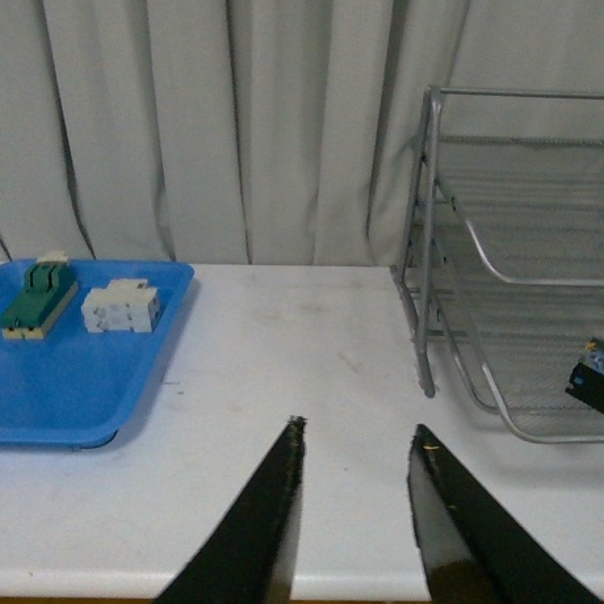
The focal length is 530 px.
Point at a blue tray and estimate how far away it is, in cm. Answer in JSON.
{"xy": [26, 356], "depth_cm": 55.0}
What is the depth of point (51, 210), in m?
0.696
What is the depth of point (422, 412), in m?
0.492
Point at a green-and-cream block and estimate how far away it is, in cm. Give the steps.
Pixel: (37, 301)
Endpoints: (21, 288), (59, 316)
Span in the image = √((59 - 21)² + (316 - 288)²) = 47 px
Physical span ≈ 5.6 cm
Depth = focal length · physical span / span in the image = 530 · 5.6 / 47 = 63.1 cm
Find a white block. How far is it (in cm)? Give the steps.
Pixel: (120, 306)
Endpoints: (82, 305), (159, 305)
Span in the image = 159 - 82 = 77 px
Physical span ≈ 8.3 cm
Depth = focal length · physical span / span in the image = 530 · 8.3 / 77 = 57.1 cm
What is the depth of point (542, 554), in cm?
6.8
